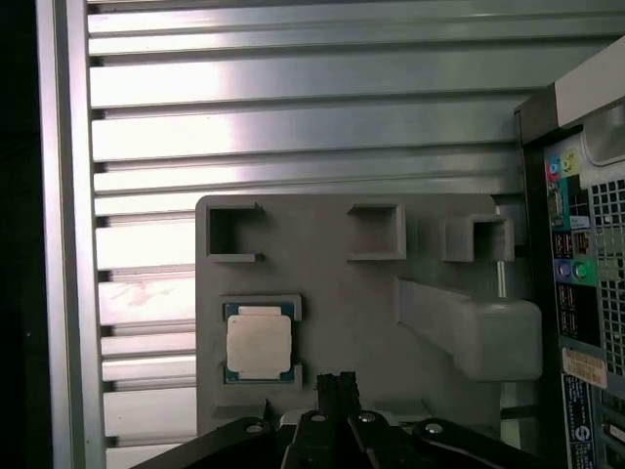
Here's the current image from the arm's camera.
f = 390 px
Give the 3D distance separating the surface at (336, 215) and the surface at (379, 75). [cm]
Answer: That's roughly 11.1 centimetres.
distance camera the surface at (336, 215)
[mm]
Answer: 279 millimetres, roughly.
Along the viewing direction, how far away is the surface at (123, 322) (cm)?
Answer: 28.0 centimetres, roughly.
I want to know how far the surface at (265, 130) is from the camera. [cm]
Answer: Approximately 28.6 centimetres.
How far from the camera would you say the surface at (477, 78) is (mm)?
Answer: It's roughly 291 millimetres from the lens.
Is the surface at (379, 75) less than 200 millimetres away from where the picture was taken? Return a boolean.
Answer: false
